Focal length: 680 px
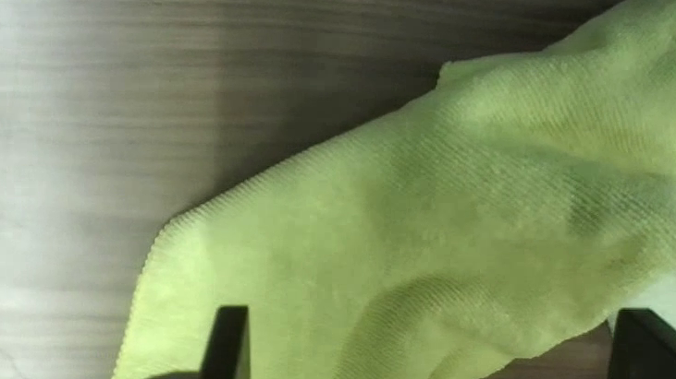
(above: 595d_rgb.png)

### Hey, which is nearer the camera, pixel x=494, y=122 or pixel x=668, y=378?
pixel x=668, y=378

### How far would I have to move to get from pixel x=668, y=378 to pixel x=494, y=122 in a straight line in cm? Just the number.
10.6

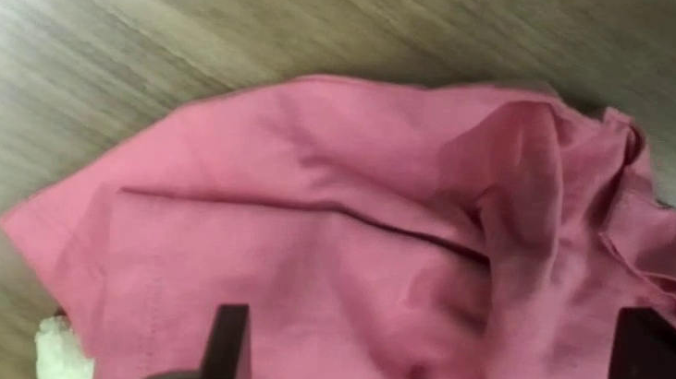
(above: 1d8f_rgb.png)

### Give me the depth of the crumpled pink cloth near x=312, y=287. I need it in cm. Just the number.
22.3

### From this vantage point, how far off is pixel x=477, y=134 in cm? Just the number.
24.6

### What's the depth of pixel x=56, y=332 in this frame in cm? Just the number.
22.9

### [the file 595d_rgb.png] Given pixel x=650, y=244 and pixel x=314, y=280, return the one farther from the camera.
pixel x=314, y=280

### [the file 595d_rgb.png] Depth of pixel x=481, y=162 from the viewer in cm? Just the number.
21.9

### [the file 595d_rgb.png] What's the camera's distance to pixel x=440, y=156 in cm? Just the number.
22.1

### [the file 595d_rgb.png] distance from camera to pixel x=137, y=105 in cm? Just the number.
24.0

